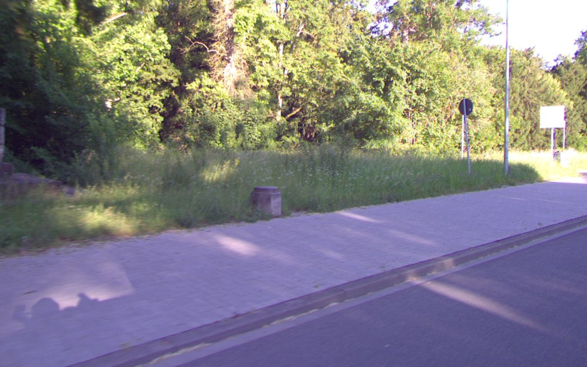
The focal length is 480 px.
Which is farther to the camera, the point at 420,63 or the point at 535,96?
the point at 535,96

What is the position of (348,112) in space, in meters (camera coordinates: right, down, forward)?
(3.96, -5.05, 35.33)

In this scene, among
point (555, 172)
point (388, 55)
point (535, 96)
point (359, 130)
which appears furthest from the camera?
point (535, 96)

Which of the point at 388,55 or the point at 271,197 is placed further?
the point at 388,55

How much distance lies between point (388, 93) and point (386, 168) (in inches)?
786

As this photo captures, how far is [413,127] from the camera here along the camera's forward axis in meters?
31.9

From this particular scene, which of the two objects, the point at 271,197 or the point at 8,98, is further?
the point at 8,98

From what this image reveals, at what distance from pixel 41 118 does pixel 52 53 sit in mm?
1779

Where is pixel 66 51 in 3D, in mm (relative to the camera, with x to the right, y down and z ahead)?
(-6322, -3524, 12497)

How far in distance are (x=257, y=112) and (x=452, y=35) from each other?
19938 millimetres

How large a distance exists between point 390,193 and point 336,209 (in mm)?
2585

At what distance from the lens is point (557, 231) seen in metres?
9.19

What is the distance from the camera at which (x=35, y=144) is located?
12181mm

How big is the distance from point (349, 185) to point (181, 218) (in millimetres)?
5074

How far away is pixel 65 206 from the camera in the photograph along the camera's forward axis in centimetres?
755

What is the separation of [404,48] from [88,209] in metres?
30.3

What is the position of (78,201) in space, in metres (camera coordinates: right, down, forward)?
(-3.92, 0.32, 8.39)

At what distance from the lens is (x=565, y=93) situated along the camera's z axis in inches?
3117

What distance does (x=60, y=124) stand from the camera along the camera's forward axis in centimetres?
1202

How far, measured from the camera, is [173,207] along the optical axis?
7805mm

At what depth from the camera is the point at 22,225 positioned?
6149mm

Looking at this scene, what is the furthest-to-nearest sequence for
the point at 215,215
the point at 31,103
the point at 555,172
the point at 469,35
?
1. the point at 469,35
2. the point at 555,172
3. the point at 31,103
4. the point at 215,215

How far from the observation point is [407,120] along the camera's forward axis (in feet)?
103
